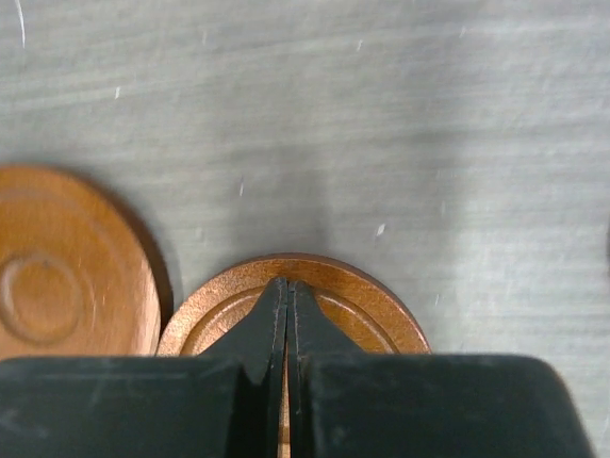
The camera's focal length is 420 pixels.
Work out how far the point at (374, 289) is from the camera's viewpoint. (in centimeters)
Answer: 14.3
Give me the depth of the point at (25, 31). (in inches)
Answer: 6.1
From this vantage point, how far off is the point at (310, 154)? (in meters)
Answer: 0.151
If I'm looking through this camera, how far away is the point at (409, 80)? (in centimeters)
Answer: 14.3
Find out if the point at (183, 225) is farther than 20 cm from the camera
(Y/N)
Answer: N
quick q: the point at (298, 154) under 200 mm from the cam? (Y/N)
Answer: Y
